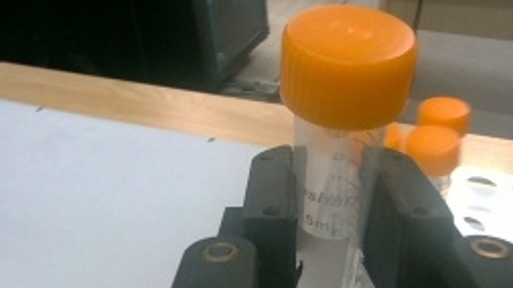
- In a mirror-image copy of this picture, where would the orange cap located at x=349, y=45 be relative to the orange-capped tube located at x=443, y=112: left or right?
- right
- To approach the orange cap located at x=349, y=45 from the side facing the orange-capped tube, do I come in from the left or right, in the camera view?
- right
